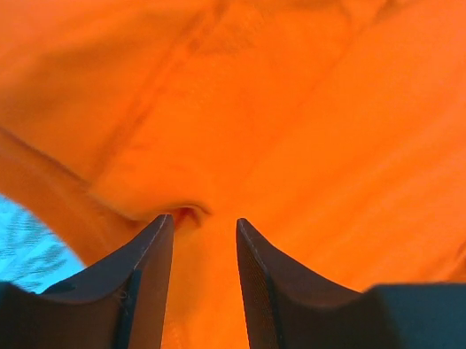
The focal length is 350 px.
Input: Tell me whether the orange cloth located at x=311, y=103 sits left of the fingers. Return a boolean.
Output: false
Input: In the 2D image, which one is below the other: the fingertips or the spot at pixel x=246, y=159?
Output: the fingertips
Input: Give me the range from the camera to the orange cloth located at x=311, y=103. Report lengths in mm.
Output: 195 mm
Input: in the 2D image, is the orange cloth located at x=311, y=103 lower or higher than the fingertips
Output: higher
